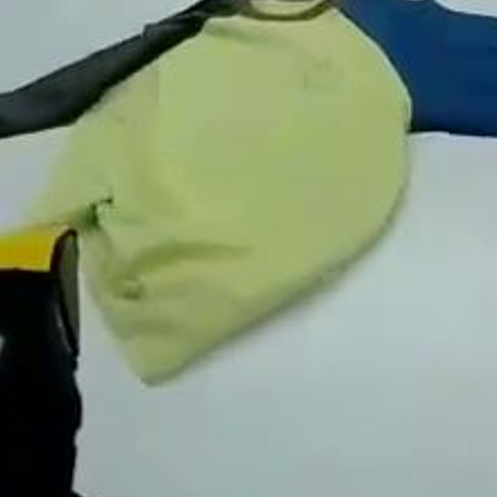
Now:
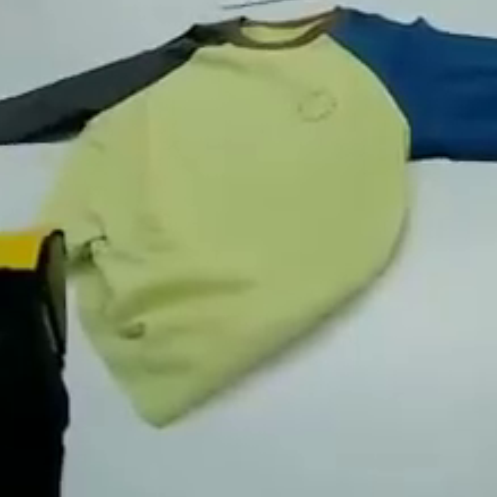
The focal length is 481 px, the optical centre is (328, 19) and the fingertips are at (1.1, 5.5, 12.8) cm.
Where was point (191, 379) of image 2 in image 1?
[187, 339]
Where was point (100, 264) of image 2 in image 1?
[105, 226]
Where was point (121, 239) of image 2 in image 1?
[126, 202]
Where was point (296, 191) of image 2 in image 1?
[298, 160]
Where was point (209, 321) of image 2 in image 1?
[208, 283]
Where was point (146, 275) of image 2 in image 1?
[148, 238]
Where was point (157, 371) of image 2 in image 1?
[155, 330]
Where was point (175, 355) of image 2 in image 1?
[173, 316]
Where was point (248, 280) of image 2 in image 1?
[246, 245]
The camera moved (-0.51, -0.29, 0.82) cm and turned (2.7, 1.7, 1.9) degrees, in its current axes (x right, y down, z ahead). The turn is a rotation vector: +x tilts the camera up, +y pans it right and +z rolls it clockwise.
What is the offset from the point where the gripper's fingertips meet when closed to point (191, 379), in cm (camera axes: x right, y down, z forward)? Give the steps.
Same point in image 1: (187, 339)
Lens distortion: too large to triangulate
Depth by eye ≈ 20.7 cm
Right of the camera ≈ -7.7 cm
Down from the camera ≈ 20.3 cm
From the fingertips = (right, down, depth) - fingertips = (-7.7, 20.3, 20.7) - (1.1, 5.5, 12.8) = (-8.8, 14.8, 7.9) cm
Between the fingers? no
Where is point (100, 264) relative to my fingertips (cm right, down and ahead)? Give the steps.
Same point in image 1: (105, 226)
Lens distortion: too large to triangulate
Depth by eye ≈ 26.8 cm
Right of the camera ≈ -15.3 cm
Down from the camera ≈ 16.5 cm
From the fingertips = (right, down, depth) - fingertips = (-15.3, 16.5, 26.8) - (1.1, 5.5, 12.8) = (-16.4, 11.0, 14.0) cm
Between the fingers? no
